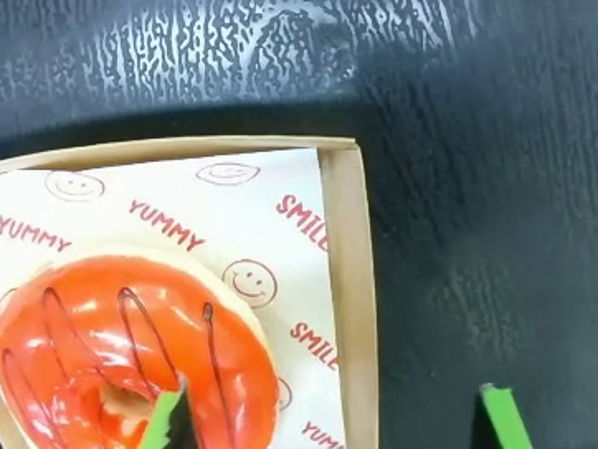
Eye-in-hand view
the spot at (161,251) depth from viewpoint - 16 cm
the spot at (438,288) depth beyond the spot at (187,304) - 4 cm
the spot at (280,162) ↔ the spot at (187,304) distance - 4 cm
